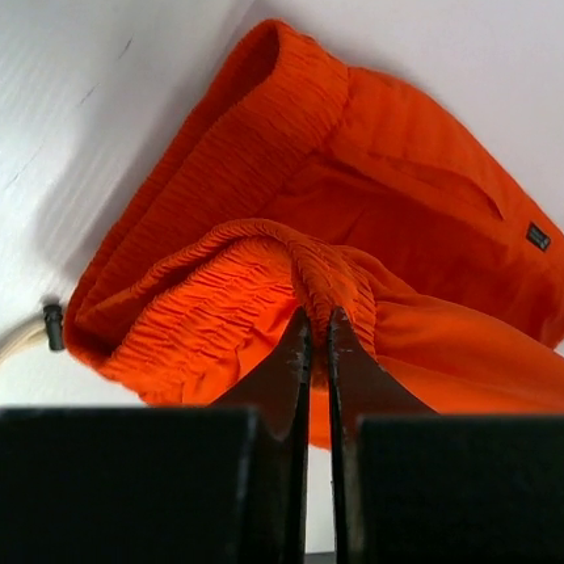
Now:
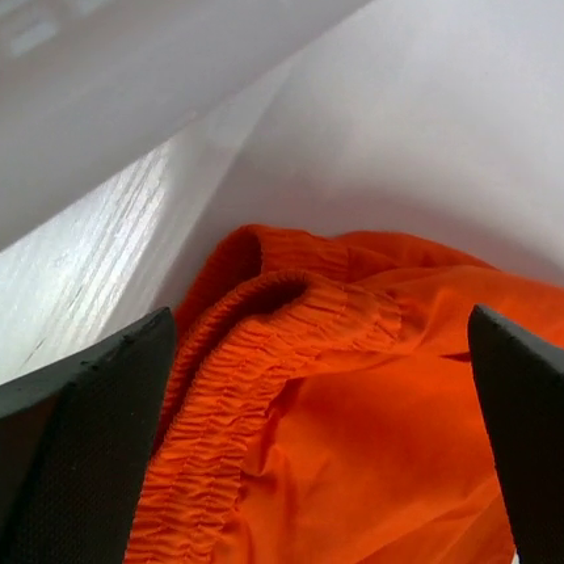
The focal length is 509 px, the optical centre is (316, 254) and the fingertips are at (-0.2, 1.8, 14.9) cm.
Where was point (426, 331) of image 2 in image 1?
[404, 126]
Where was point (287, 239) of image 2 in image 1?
[302, 42]
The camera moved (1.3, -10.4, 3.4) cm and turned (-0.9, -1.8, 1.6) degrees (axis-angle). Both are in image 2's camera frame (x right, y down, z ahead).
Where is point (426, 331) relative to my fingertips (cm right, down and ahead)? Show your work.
In image 1: (404, 126)
Lens distortion: small
With the camera's turn undone = (404, 126) rotated by (0.9, 1.8, -1.6) degrees = (417, 114)
Shift in y = 114 − 331 = -217 px
Pixels from centre = 114 − 254 = -140 px
Depth = (focal length × move down − pixels from centre × move ahead) ÷ shift = (509 × (-10.4) − (-140) × 3.4) ÷ (-217) = (-5293.6 − (-476)) ÷ (-217) = -4817.6 ÷ (-217) = 22.2 cm
Right of the camera = (x − centre x) × depth ÷ focal length = (426 − 316) × 22.2 ÷ 509 = 4.8 cm
Down from the camera = (y − centre y) × depth ÷ focal length = (331 − 254) × 22.2 ÷ 509 = 3.4 cm
Offset = (right, down, depth) − fingertips = (4.8, 3.4, 22.2) − (-0.2, 1.8, 14.9) = (5.0, 1.6, 7.3) cm
If I closed now, would that point be between the fingertips? no
